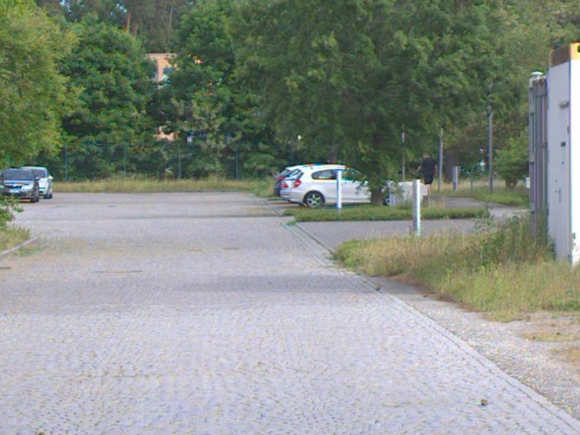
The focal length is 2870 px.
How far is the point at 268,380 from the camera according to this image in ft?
64.9

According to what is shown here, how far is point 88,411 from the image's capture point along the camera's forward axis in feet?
56.9

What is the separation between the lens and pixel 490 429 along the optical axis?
16.0 meters

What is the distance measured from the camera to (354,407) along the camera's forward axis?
17.6 m

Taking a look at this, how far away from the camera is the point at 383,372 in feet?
67.6

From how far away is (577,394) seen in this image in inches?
730

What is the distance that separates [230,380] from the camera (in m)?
19.8

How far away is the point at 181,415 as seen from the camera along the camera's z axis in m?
17.0
